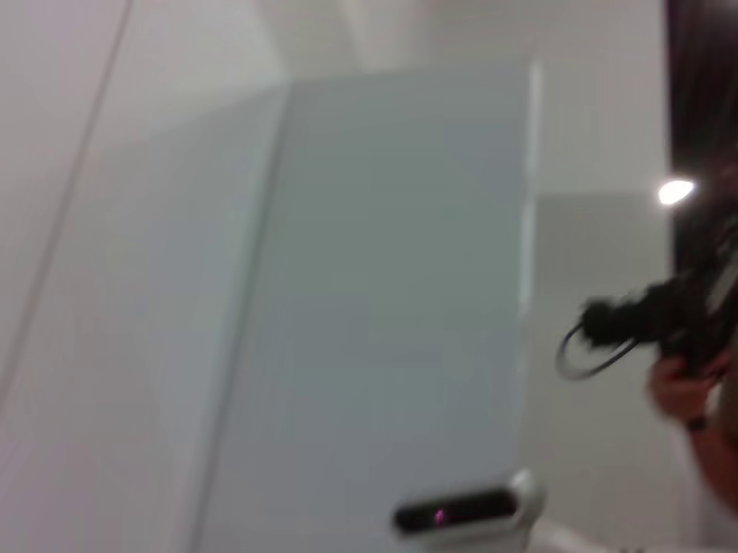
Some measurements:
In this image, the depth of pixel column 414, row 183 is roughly 40.0 inches.
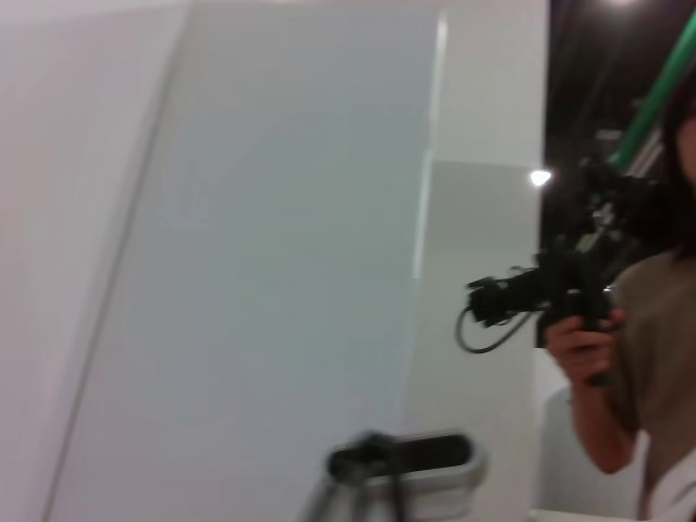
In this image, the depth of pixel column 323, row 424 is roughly 30.1 inches.
